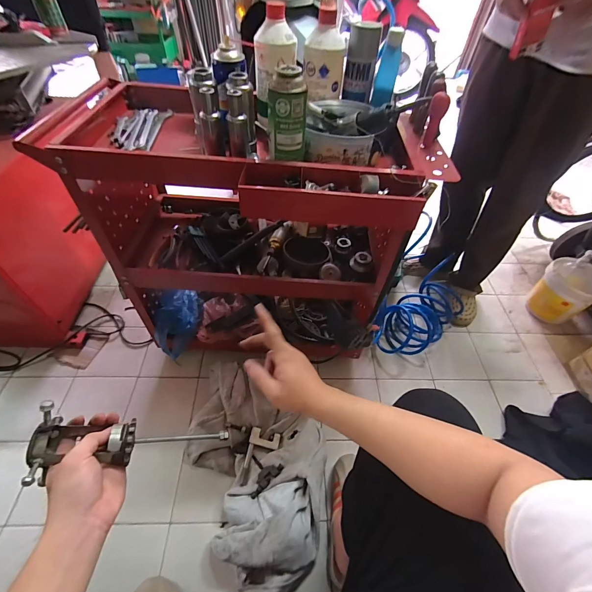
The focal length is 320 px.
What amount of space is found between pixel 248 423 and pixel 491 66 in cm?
115.7

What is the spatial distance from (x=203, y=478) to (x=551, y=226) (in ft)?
7.283

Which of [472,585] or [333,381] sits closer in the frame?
[472,585]

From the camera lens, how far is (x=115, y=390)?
3.337 ft

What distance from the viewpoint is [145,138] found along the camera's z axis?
0.696m

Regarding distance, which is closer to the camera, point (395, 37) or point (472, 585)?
point (472, 585)

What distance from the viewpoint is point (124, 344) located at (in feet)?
3.715

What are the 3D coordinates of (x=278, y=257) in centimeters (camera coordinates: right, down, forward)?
(-4.8, -10.5, 87.6)

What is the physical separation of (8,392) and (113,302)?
42.3 cm

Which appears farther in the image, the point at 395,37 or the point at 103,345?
the point at 103,345

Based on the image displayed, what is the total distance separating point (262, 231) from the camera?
36.95 inches

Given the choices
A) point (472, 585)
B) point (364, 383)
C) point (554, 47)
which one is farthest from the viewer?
point (364, 383)

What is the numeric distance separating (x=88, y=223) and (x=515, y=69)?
107.9 cm

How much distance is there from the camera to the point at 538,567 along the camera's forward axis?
0.734 feet

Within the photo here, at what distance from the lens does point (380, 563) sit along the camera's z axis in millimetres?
408

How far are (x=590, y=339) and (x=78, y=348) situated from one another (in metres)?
1.947

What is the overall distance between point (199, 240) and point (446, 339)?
3.144ft

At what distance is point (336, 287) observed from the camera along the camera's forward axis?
1.048 meters

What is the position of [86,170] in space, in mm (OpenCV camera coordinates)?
(-433, -259, 664)

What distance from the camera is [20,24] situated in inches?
41.72

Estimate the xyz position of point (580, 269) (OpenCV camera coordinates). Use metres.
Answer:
(1.091, -0.100, 1.205)

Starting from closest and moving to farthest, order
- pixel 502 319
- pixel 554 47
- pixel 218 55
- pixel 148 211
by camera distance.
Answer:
pixel 218 55 → pixel 554 47 → pixel 148 211 → pixel 502 319

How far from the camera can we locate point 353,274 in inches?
34.91
